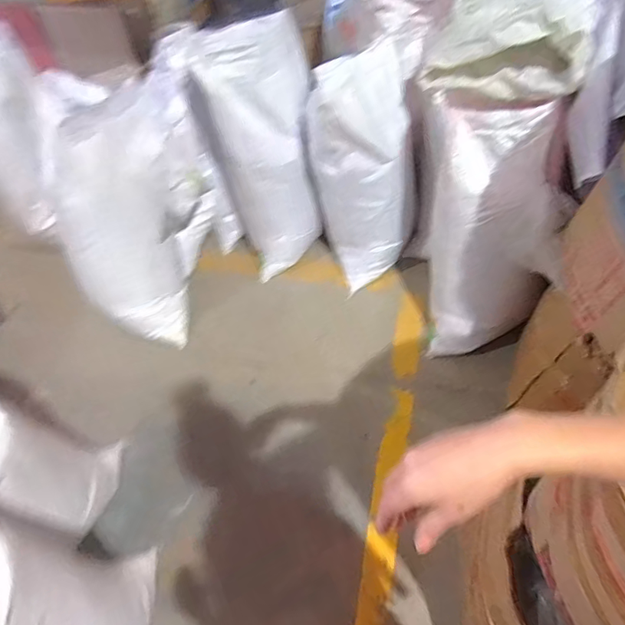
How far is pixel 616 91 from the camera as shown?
1168 mm

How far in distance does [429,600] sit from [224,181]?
5.024ft

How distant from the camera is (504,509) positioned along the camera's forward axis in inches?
38.76

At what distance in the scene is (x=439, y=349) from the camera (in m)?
1.693

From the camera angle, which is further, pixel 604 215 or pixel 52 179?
pixel 52 179

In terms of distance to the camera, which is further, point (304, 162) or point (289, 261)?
point (289, 261)

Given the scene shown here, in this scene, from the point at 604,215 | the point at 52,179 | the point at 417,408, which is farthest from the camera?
the point at 417,408

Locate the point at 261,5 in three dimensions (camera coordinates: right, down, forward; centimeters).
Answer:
(-20.4, -123.7, 197.3)

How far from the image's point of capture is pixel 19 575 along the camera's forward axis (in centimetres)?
89.7

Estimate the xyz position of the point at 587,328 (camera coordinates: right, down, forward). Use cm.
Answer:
(59.0, 3.5, 104.8)

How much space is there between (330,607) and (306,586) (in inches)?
3.21

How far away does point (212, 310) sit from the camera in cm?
183.6

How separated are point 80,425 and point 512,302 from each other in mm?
1394

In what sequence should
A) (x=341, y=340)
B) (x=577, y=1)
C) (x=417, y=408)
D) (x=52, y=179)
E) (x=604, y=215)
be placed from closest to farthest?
(x=604, y=215)
(x=577, y=1)
(x=52, y=179)
(x=417, y=408)
(x=341, y=340)

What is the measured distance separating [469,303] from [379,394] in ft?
1.356

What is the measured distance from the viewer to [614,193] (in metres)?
0.996

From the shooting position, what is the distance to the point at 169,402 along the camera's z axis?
5.511 feet

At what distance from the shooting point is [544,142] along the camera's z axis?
1.229m

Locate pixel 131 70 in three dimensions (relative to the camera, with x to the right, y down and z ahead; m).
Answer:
(-0.680, -0.911, 1.838)

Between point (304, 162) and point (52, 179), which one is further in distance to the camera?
point (304, 162)

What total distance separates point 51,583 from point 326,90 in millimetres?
1405

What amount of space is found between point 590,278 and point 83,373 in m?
1.563

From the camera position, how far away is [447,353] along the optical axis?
1.686 m
